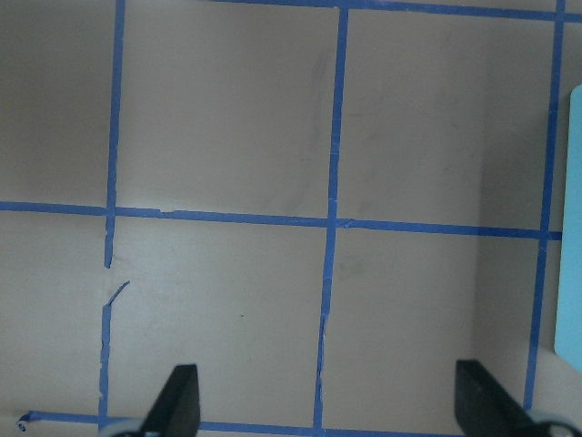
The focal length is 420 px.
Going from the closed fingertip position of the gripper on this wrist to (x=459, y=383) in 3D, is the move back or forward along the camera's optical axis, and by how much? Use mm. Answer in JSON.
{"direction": "back", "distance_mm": 20}

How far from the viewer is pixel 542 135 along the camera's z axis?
0.47m

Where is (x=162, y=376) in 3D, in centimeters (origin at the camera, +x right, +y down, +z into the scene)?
(-14.8, 17.9, 48.1)

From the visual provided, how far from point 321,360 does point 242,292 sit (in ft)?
0.39

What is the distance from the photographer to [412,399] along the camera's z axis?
48.2 centimetres

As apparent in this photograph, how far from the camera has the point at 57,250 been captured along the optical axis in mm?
474

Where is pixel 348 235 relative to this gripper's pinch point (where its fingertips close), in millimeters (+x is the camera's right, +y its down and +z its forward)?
(51, -39, 312)

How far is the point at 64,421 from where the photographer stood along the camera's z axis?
484 mm

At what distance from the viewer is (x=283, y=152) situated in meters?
0.47

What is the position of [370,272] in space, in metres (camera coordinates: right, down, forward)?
(0.087, 0.061, 0.474)

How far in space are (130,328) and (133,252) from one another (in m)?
0.09

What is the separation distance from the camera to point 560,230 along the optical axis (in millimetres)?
471

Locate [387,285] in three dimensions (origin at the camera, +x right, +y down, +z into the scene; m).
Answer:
(0.107, 0.075, 0.475)

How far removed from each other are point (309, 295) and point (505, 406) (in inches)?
14.42

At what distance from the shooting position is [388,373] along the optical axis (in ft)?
1.57

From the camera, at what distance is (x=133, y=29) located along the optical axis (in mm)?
461

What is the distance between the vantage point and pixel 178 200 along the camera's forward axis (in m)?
0.47

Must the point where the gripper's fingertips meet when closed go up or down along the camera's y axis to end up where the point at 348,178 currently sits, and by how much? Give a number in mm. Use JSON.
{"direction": "up", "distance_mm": 102}

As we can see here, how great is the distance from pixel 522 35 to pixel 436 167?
17.1cm

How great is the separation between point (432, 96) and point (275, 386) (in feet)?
1.21

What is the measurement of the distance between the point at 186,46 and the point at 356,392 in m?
0.43

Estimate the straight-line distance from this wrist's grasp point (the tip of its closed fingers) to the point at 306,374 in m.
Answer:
0.34
